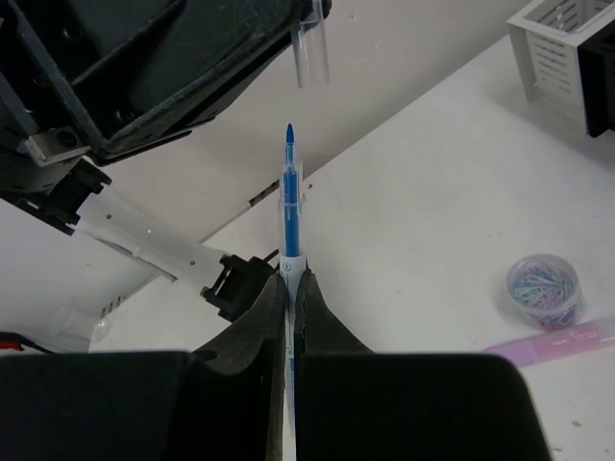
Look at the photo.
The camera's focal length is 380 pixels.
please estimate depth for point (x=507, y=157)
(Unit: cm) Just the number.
49.4
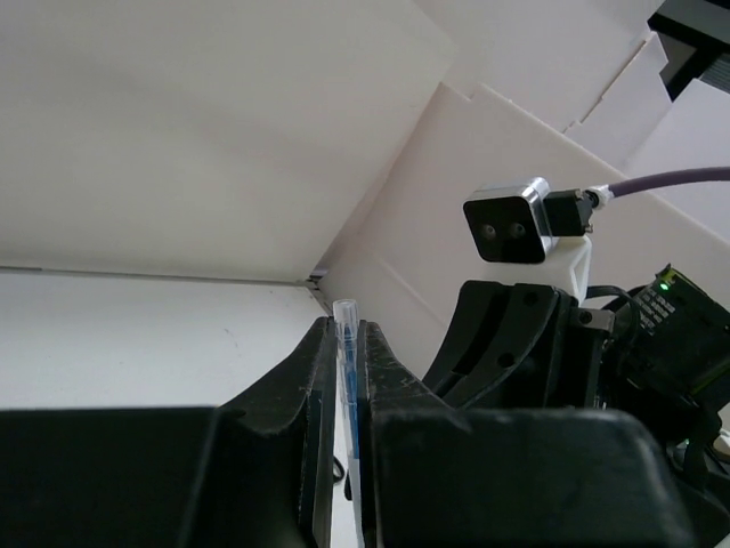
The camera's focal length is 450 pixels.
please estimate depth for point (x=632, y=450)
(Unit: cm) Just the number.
3.3
